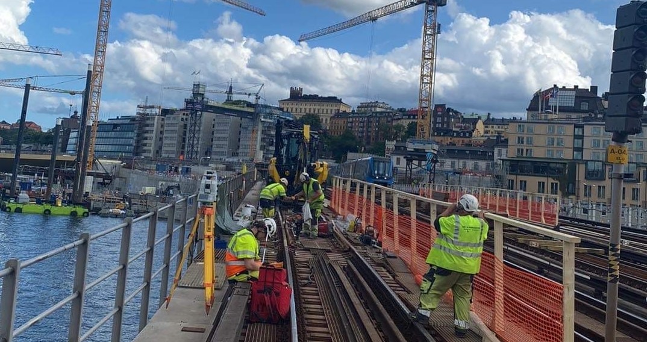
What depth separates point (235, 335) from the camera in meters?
5.53

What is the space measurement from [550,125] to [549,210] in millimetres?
50919

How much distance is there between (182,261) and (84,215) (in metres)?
57.8

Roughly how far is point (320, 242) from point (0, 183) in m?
78.4

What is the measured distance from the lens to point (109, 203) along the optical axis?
66.4 meters

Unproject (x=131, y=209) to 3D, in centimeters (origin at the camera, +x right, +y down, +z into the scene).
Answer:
(-2291, 457, 6372)

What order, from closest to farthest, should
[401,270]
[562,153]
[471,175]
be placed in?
[401,270], [562,153], [471,175]

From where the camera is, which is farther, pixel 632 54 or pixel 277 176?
pixel 277 176

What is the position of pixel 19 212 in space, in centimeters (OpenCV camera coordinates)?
(-3200, 441, 5619)

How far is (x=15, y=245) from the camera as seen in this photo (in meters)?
34.2

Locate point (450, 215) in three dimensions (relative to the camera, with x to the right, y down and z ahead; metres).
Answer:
(1.47, 0.52, 6.20)

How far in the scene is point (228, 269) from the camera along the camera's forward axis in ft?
23.7

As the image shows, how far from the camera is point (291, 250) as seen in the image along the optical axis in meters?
11.2

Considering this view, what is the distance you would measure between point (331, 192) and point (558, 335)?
24.1 m

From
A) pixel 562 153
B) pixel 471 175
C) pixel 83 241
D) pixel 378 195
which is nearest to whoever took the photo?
pixel 83 241

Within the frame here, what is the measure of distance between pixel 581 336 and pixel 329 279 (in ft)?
12.3

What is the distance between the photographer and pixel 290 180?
2295 centimetres

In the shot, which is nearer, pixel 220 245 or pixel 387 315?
pixel 387 315

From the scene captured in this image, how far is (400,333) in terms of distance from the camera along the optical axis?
5949 millimetres

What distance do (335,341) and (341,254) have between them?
17.2 feet

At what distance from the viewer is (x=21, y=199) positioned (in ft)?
198

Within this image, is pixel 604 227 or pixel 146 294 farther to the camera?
pixel 604 227

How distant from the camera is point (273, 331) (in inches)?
240
